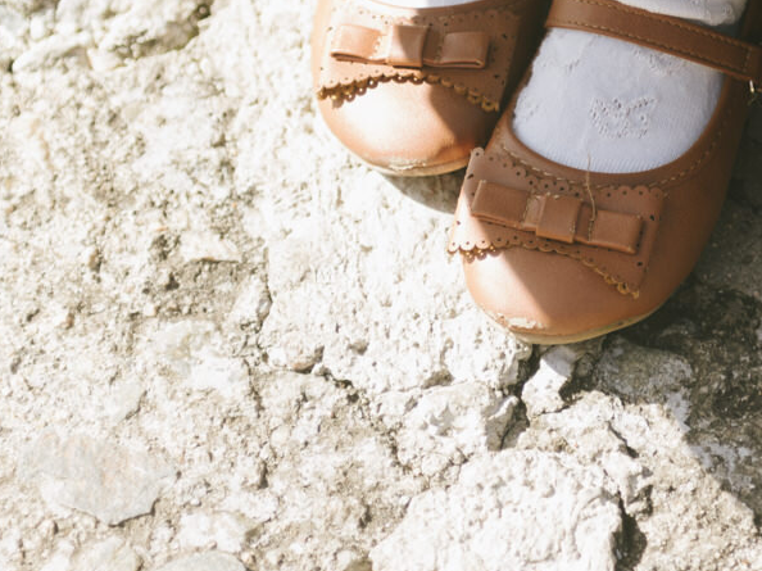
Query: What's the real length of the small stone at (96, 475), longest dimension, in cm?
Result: 4.6 centimetres end to end.
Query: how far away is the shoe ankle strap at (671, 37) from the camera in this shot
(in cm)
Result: 65.4 centimetres, roughly.
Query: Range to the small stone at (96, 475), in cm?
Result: Depth: 63.6 centimetres.
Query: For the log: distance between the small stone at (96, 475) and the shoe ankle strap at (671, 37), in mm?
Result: I'd say 237 millimetres.
